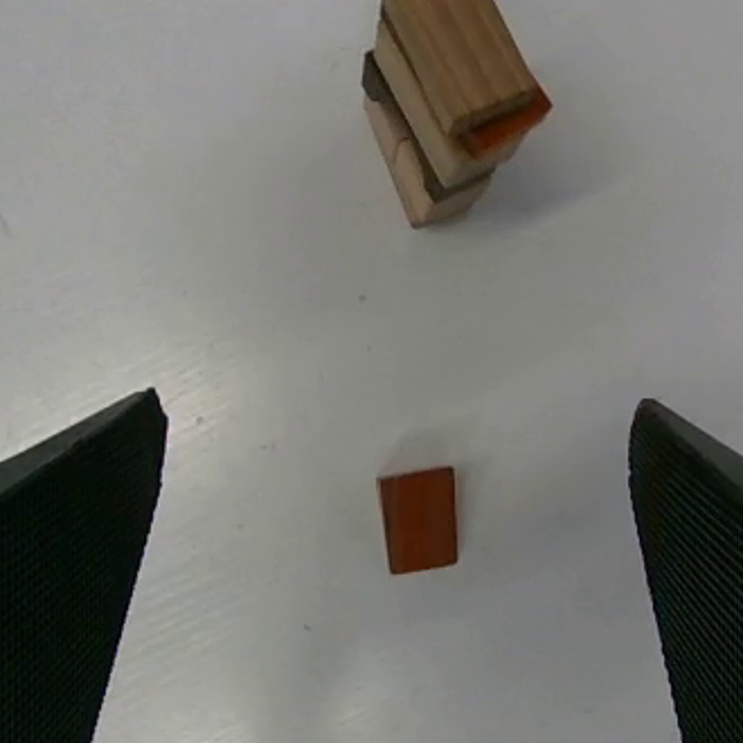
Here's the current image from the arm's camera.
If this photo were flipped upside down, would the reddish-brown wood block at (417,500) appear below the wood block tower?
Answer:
no
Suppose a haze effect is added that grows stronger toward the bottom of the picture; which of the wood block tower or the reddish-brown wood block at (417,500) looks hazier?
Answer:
the reddish-brown wood block
